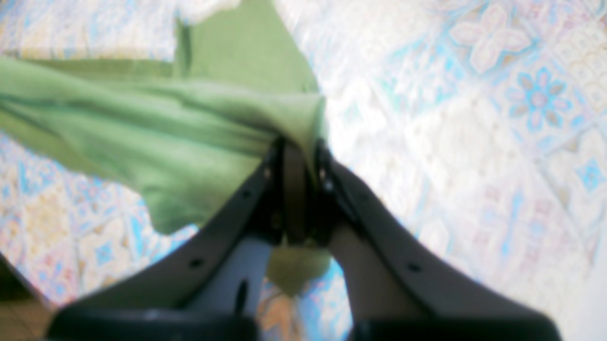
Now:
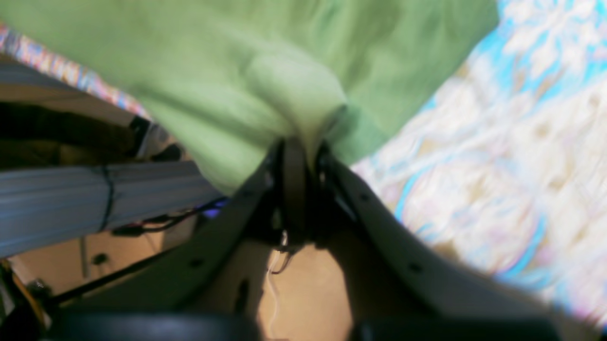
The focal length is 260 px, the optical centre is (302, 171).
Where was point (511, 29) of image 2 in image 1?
[323, 301]
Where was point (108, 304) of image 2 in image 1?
on the gripper
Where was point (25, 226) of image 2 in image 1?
out of view
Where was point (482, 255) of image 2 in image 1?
out of view
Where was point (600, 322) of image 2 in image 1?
out of view
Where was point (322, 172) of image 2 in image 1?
on the gripper
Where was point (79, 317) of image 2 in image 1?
on the gripper
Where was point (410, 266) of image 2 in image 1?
on the gripper
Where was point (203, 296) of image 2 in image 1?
on the gripper
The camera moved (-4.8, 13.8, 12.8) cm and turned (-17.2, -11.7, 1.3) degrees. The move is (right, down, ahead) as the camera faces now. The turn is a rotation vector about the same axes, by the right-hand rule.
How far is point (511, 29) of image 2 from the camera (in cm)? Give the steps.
In image 1: (323, 301)
Lens distortion: small
Without the rotation = (323, 301) rotated by (17.2, 11.7, -1.3) degrees = (376, 216)
Parallax in y = 216 - 29 = 187 px
Pixels from centre = 216 - 171 = 45 px
Depth = (focal length * move down - pixels from centre * move ahead) / parallax = (260 * 13.8 - 45 * 12.8) / 187 = (3588 - 576) / 187 = 3012 / 187 = 16.1 cm
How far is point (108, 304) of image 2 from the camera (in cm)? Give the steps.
In image 1: it moves with the camera, so can't triangulate
Estimated depth ≈ 4.5 cm
